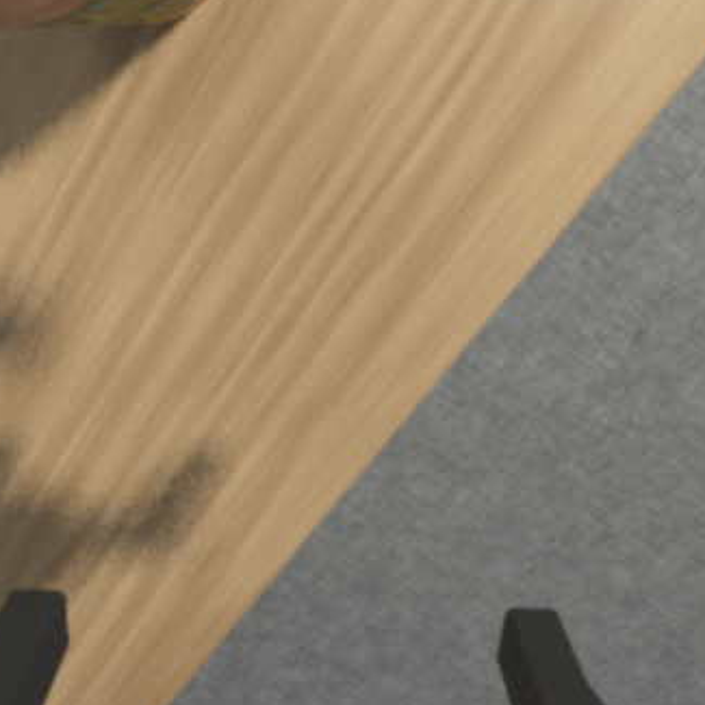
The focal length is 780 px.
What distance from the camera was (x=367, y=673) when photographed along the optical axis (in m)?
1.62

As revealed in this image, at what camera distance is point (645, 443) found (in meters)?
1.41

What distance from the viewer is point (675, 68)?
278mm

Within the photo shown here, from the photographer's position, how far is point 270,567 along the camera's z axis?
1.178ft

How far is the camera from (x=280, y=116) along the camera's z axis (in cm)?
28.2

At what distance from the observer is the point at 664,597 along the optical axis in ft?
5.08

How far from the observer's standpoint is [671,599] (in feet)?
5.09

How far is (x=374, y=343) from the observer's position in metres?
0.32

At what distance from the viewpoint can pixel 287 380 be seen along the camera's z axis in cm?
32.2

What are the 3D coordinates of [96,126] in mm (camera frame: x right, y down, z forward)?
(-92, -81, 282)
